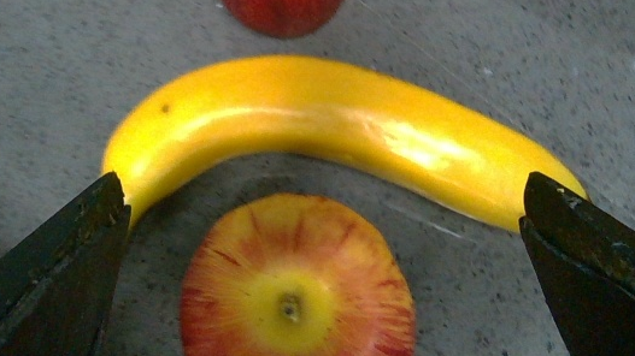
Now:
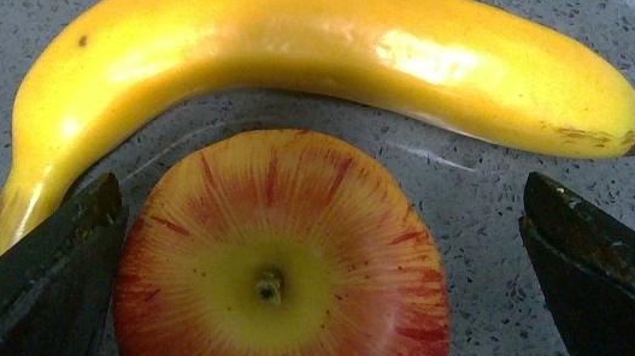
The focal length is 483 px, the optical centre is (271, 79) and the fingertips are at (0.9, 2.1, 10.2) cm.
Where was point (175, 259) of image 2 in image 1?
[228, 281]
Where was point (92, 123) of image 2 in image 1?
[165, 170]
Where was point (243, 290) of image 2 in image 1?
[273, 308]
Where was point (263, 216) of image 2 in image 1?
[290, 258]
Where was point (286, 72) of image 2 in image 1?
[315, 146]
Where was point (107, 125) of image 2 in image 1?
[175, 173]
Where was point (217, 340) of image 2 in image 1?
[252, 341]
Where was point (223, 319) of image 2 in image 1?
[257, 326]
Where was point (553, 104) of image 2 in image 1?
[517, 193]
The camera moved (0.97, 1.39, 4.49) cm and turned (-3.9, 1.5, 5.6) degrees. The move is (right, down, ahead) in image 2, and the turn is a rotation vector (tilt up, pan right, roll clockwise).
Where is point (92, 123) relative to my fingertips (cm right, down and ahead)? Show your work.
Match in image 1: (165, 170)
Lens distortion: small
Corrected for the turn = (165, 170) rotated by (3.9, -1.5, -5.6) degrees = (161, 147)
Shift in x = 161 − 92 = 69 px
Pixels from centre = 161 − 271 = -110 px
Depth = (focal length × move right − pixels from centre × move ahead) / shift = (483 × 0.97 − (-110) × 4.49) / 69 = (468.51 − (-493.9)) / 69 = 962.41 / 69 = 13.9 cm
Right of the camera = (x − centre x) × depth / focal length = (92 − 271) × 13.9 / 483 = -5.2 cm
Down from the camera = (y − centre y) × depth / focal length = (123 − 79) × 13.9 / 483 = 1.3 cm
From the fingertips = (right, down, depth) − fingertips = (-5.2, 1.3, 13.9) − (0.9, 2.1, 10.2) = (-6.1, -0.8, 3.7) cm
Between the fingers? no
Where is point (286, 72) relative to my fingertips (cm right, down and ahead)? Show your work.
Match in image 1: (315, 146)
Lens distortion: small
Corrected for the turn = (315, 146) rotated by (3.9, -1.5, -5.6) degrees = (307, 109)
Shift in y = 109 − 72 = 37 px
Pixels from centre = 109 − 79 = 30 px
Depth = (focal length × move down − pixels from centre × move ahead) / shift = (483 × 1.39 − 30 × 4.49) / 37 = (671.37 − 134.7) / 37 = 536.67 / 37 = 14.5 cm
Right of the camera = (x − centre x) × depth / focal length = (286 − 271) × 14.5 / 483 = 0.5 cm
Down from the camera = (y − centre y) × depth / focal length = (72 − 79) × 14.5 / 483 = -0.2 cm
From the fingertips = (right, down, depth) − fingertips = (0.5, -0.2, 14.5) − (0.9, 2.1, 10.2) = (-0.4, -2.3, 4.3) cm
Between the fingers? no
